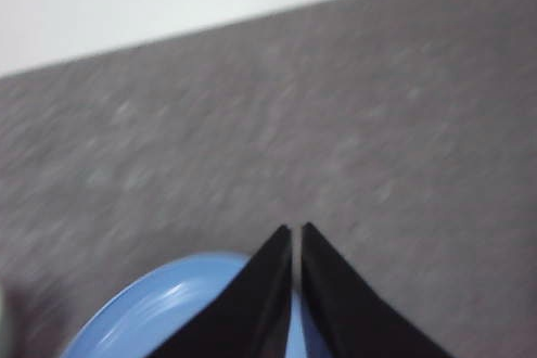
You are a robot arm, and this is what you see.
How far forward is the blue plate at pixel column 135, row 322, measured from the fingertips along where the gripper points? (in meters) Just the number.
0.199

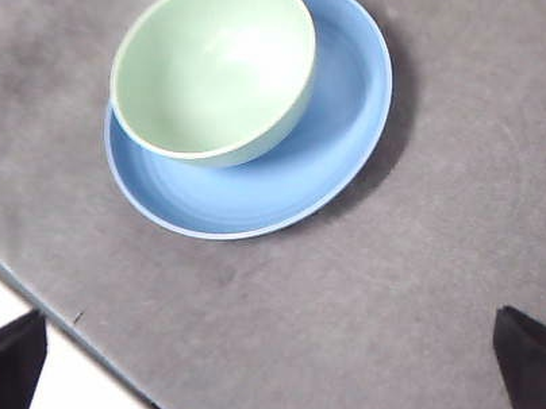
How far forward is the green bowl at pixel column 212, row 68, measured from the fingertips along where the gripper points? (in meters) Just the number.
0.325

